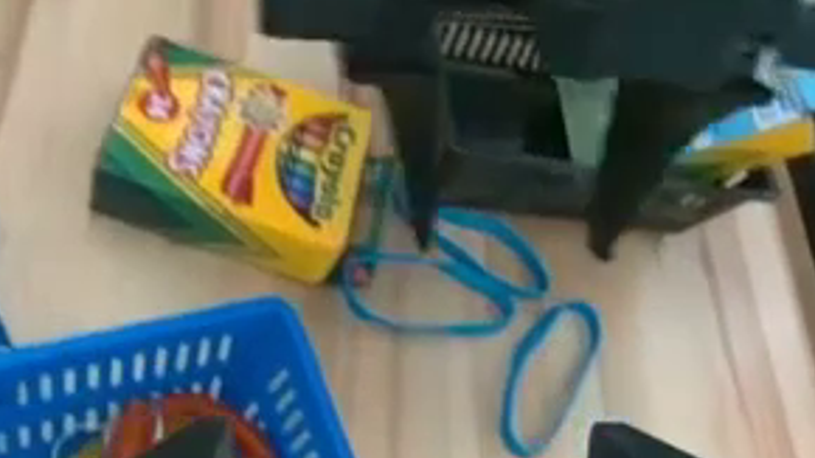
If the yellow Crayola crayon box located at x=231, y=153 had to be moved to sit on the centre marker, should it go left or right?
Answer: right
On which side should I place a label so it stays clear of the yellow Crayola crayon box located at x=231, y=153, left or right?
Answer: right
